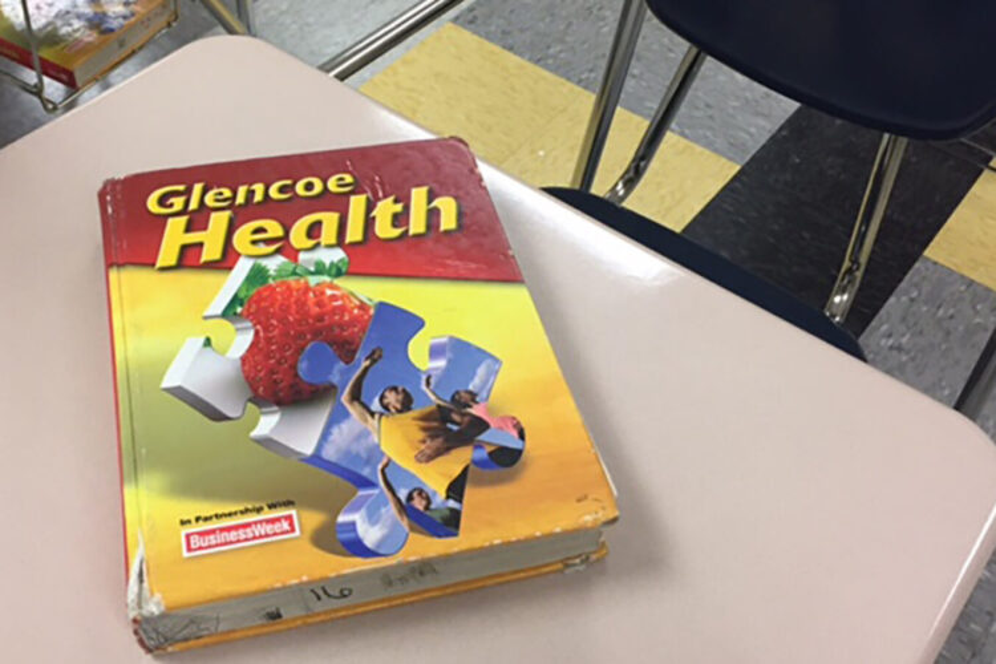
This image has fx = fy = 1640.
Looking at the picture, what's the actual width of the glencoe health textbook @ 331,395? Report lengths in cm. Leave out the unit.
25.1
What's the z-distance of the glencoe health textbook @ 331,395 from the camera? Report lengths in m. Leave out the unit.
0.849
